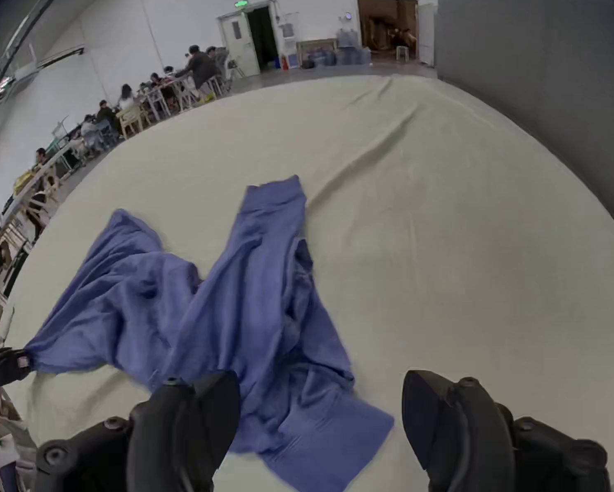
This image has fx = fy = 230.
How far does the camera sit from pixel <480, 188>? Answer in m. Maybe 0.285 m.
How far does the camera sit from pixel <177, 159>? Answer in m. Maybe 0.549 m.
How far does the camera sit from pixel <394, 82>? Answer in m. Maybe 0.794 m.
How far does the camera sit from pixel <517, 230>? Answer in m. Maybe 0.224 m.
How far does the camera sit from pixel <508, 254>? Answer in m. Maybe 0.204 m.
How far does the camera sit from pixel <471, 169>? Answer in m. Maybe 0.319 m.
